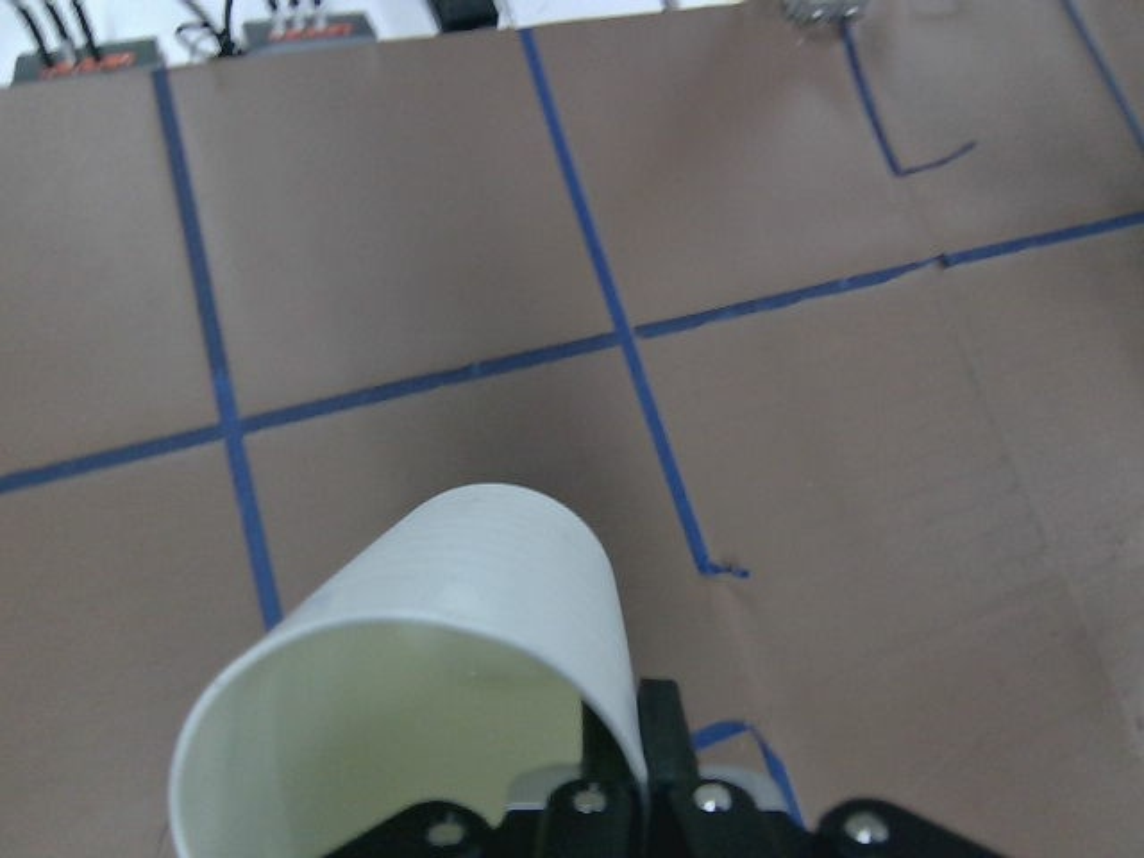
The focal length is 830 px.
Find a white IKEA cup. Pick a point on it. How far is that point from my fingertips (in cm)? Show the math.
Where the fingertips would meet: at (640, 729), depth ≈ 16.0 cm
White IKEA cup: at (435, 671), depth ≈ 19.4 cm
Forward = object depth - fingertip depth = 19.4 - 16.0 = 3.4 cm
Right of the fingertips ≈ -4.5 cm
Down from the fingertips ≈ -0.2 cm
Distance = √(forward² + right² + down²) = √(3.4² + (-4.5)² + (-0.2)²) = 5.6 cm
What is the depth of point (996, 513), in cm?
53.9
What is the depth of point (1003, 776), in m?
0.491
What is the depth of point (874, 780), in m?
0.475
